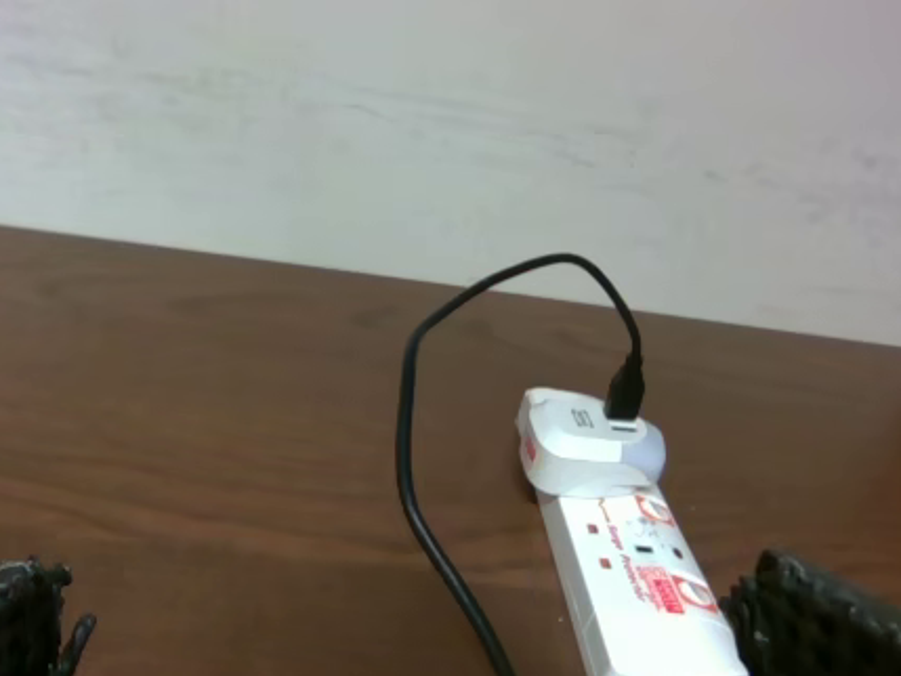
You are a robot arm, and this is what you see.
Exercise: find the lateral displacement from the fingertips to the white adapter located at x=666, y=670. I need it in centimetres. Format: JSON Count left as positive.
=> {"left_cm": -11}
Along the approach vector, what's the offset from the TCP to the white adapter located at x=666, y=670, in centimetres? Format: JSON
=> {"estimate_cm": 12}
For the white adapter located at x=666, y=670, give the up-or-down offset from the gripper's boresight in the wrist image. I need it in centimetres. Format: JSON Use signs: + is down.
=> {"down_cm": 14}
